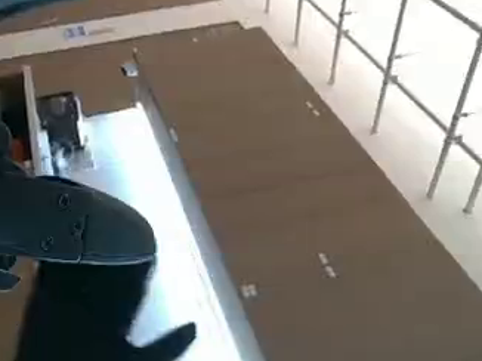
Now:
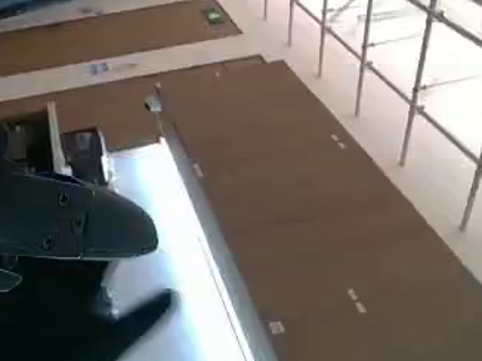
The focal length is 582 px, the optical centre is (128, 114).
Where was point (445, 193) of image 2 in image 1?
[415, 160]
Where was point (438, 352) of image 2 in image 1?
[403, 314]
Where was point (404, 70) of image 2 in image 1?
[379, 39]
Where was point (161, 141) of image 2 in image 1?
[138, 106]
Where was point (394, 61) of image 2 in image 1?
[369, 30]
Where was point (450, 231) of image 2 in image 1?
[418, 199]
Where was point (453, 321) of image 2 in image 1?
[418, 285]
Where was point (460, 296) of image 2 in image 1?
[426, 261]
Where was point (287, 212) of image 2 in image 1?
[261, 178]
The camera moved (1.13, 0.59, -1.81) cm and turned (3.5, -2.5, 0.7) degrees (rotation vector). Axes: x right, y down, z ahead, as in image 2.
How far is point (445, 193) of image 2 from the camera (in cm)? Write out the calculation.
Match in image 1: (415, 160)
Lens distortion: small
Without the rotation = (415, 160) rotated by (-3.5, 2.5, -0.7) degrees = (450, 194)
Parallax in x = 450 − 445 = 5 px, too small to triangulate
Depth ≈ 306.1 cm
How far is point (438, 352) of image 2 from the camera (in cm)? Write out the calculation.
Match in image 1: (403, 314)
Lens distortion: small
Without the rotation = (403, 314) rotated by (-3.5, 2.5, -0.7) degrees = (445, 356)
Parallax in x = 445 − 438 = 7 px, too small to triangulate
Depth ≈ 216.9 cm
